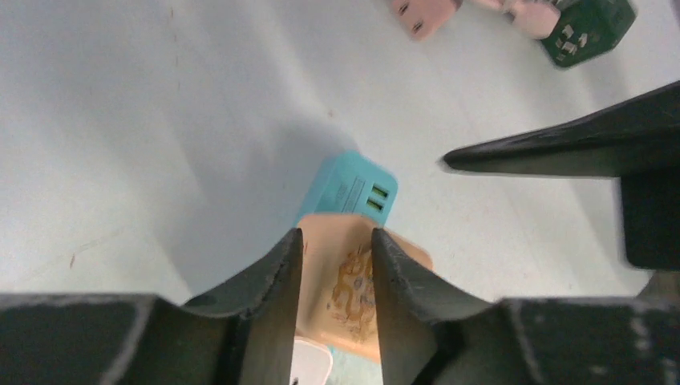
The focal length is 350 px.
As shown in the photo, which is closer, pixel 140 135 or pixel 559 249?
pixel 140 135

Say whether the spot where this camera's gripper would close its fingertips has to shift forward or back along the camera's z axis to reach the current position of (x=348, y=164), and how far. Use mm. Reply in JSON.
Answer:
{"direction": "forward", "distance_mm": 72}

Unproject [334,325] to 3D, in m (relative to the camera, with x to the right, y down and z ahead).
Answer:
(-0.003, 0.055, 0.142)

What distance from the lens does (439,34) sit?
301mm

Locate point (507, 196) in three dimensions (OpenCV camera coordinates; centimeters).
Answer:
(15.2, 0.3, 31.6)

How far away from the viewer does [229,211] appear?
0.218 metres

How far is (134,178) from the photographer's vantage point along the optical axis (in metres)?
0.199

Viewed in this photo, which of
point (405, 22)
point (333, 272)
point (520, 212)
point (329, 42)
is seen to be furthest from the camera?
point (520, 212)

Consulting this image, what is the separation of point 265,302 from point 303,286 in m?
0.081

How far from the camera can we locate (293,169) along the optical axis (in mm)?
238

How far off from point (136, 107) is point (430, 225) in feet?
0.726

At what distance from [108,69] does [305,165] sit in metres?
0.130

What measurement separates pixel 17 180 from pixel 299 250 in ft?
0.536

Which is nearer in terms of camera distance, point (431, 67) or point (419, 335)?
point (419, 335)

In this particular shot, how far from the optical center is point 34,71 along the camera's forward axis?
18.5 cm

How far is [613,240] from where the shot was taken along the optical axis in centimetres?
37.5

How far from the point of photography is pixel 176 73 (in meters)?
0.213

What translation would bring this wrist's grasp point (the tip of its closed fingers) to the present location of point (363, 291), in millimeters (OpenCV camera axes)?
(12, 25, 0)

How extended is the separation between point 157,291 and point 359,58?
0.213 metres

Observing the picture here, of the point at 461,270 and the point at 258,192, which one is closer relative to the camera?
the point at 258,192

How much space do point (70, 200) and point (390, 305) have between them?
189mm

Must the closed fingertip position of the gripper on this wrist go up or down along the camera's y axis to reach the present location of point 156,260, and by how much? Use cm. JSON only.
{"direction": "down", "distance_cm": 2.1}

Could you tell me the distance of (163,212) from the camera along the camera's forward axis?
0.203 metres

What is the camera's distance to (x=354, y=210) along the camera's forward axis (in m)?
0.219

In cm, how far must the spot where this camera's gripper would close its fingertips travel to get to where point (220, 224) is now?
9.9

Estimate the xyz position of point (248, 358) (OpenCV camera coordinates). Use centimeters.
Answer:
(-1.6, 2.9, 6.0)

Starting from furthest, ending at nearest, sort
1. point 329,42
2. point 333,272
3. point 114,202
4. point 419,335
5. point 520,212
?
point 520,212 > point 329,42 > point 114,202 > point 333,272 > point 419,335
